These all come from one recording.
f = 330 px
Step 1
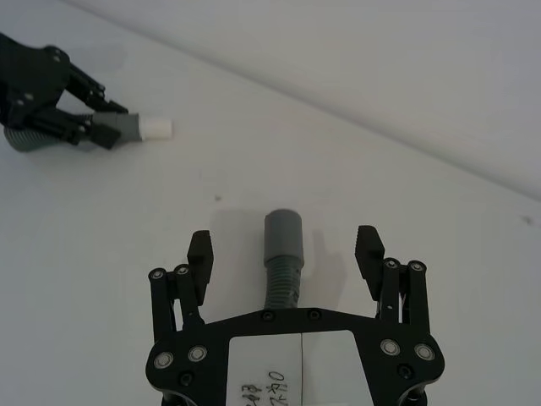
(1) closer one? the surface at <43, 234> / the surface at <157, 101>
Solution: the surface at <43, 234>
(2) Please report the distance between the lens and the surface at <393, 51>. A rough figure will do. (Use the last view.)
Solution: It's about 30 cm away.
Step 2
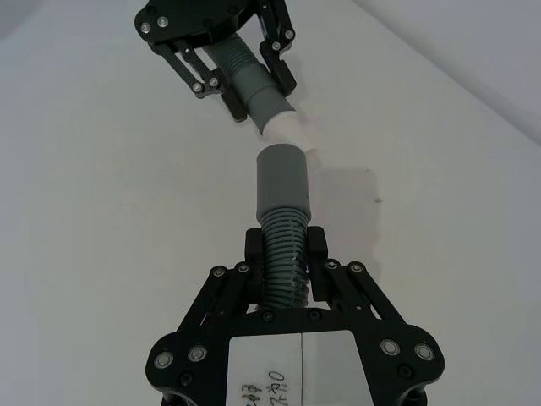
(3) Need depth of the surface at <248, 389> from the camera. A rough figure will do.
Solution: 10 cm or so.
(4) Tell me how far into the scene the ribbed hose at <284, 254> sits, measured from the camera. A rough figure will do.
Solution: Estimated at 16 cm.
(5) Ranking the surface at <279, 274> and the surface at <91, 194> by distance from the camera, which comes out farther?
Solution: The surface at <91, 194> is deeper.
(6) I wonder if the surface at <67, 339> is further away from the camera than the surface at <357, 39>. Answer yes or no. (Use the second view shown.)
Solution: no
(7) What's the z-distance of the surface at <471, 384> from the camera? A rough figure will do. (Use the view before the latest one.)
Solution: It's about 19 cm away.
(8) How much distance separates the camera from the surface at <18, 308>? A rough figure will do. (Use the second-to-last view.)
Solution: 19 cm.
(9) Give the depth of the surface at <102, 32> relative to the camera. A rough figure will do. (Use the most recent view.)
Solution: Roughly 33 cm.
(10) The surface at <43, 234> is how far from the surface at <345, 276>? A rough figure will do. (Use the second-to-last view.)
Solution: approx 21 cm
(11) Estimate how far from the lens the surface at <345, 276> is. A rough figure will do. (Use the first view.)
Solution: 22 cm.
